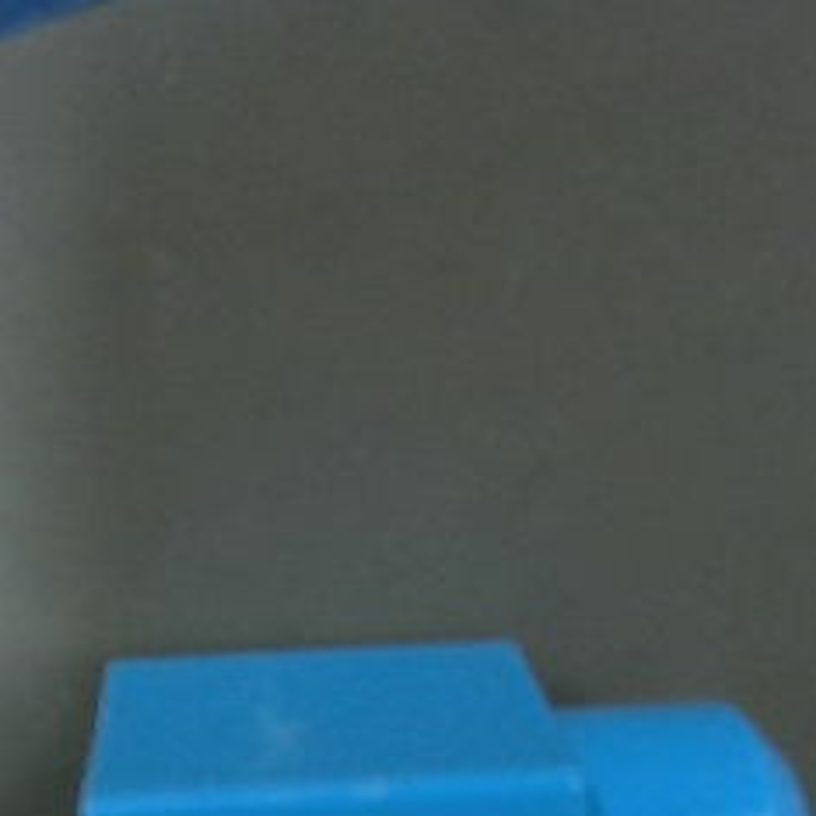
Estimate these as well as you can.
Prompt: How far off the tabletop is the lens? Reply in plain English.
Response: The camera is at 5.5in.

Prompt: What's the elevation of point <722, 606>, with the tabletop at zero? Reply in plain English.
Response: Its height is 0.0in.

